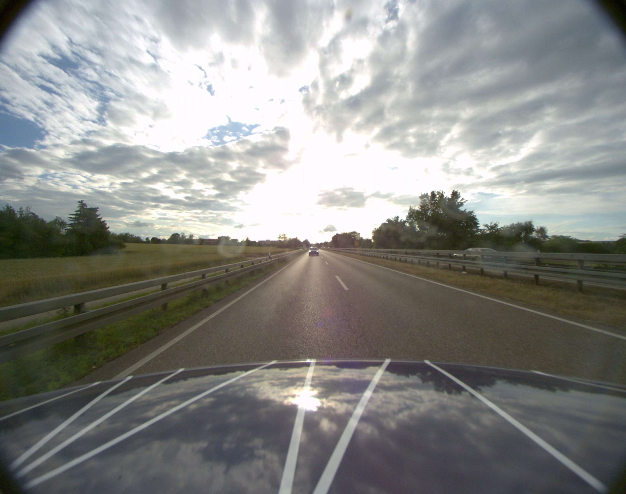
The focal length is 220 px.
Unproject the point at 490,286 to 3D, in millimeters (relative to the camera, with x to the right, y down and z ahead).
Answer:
(6251, 1328, 7806)

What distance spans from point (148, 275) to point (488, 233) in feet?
118

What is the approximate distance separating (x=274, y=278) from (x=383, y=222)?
54.7 meters

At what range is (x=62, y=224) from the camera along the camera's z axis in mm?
32530

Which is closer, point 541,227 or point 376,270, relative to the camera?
point 376,270

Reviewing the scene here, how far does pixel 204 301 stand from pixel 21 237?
3838 centimetres

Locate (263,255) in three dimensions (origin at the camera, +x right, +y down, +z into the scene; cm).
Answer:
(-1250, 150, 5448)

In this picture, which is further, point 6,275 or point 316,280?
point 6,275

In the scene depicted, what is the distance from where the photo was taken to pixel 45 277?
12.6 m

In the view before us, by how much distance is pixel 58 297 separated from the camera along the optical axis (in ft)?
35.7

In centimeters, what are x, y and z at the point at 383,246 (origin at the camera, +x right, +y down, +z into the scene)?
(2166, -107, 6915)

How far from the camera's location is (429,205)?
121ft

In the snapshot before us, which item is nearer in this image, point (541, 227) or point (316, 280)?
point (316, 280)

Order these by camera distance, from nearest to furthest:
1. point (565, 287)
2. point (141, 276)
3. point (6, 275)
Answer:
1. point (565, 287)
2. point (6, 275)
3. point (141, 276)

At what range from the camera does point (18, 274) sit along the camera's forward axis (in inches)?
509

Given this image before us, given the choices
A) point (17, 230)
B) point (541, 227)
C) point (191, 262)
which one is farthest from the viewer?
point (541, 227)

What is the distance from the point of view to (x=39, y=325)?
9.76 feet

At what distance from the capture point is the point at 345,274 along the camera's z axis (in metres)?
13.0

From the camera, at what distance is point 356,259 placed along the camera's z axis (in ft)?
86.9

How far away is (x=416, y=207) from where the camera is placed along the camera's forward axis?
4426 centimetres

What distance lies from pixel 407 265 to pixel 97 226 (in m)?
49.5

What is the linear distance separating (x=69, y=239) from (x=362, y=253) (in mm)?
45811

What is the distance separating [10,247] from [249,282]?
37629mm
